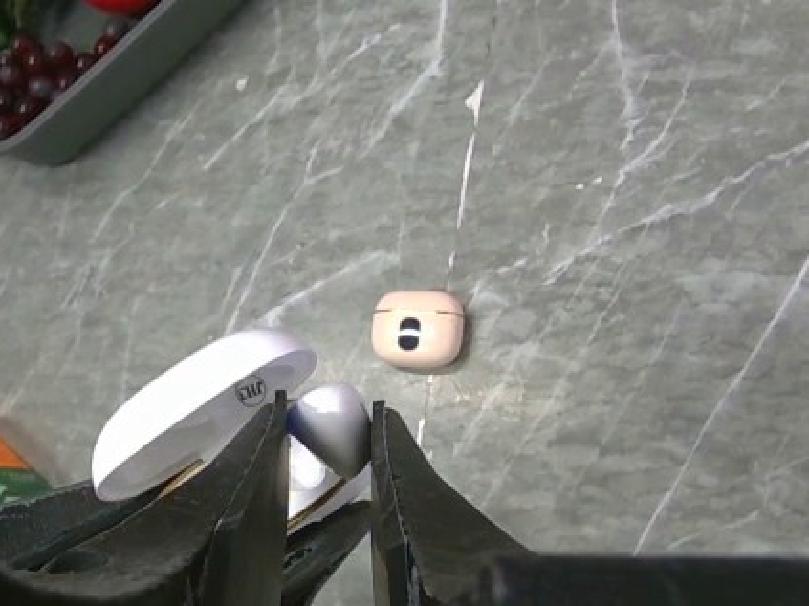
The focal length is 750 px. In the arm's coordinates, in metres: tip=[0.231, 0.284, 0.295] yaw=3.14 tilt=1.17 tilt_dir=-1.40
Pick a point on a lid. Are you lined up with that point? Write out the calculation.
Lid: pixel (186, 413)
Spot straight below the gripper: (555, 495)
Offset right in the image: about -0.027 m
Offset up in the image: about 0.002 m
Image right, in the arm's axes = (cos(yaw), sin(yaw)) = (cos(3.14), sin(3.14)) = (-1.000, 0.002)
Image up, in the arm's axes = (-sin(yaw), cos(yaw)) = (-0.002, -1.000)
Move = offset right * image right + offset up * image up = -0.027 * (-1.000, 0.002) + 0.002 * (-0.002, -1.000) = (0.027, -0.002) m
New position = tip + move = (0.231, 0.284) + (0.027, -0.002) = (0.258, 0.282) m
Length of the move = sqrt(0.027^2 + (-0.002)^2) = 0.027 m
Lined up (within 0.02 m)? 0.027 >= 0.02, so no
